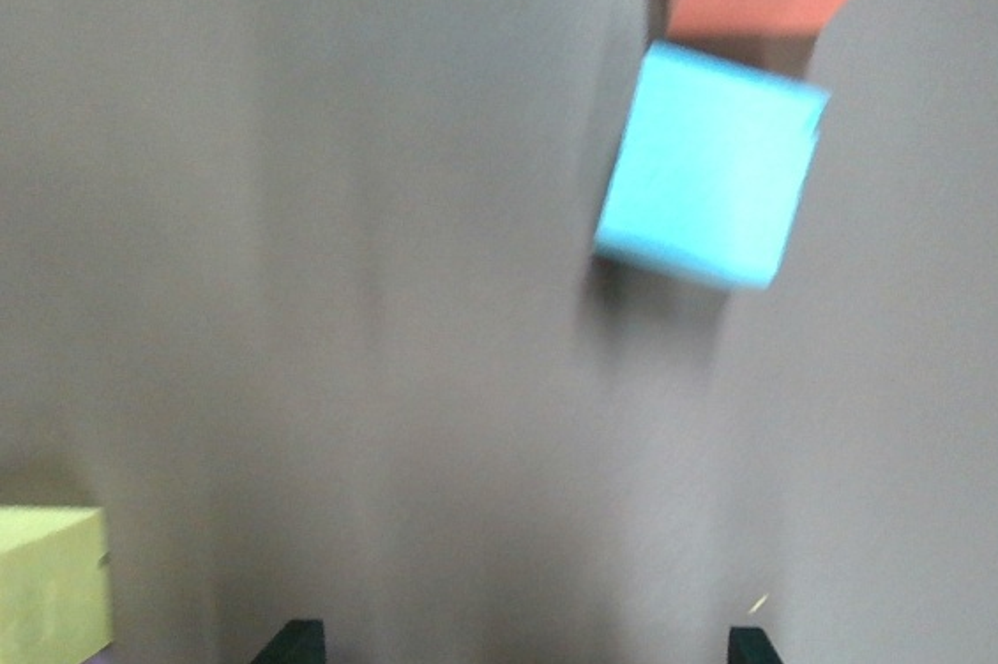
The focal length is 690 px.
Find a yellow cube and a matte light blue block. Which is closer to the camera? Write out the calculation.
Yellow cube: pixel (53, 546), depth ~ 27.1 cm
Matte light blue block: pixel (719, 131), depth ~ 21.3 cm
Compare the depths: 21.3 < 27.1
Closer: matte light blue block
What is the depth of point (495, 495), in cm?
29.3
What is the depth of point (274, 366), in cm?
28.7
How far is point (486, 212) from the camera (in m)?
0.28
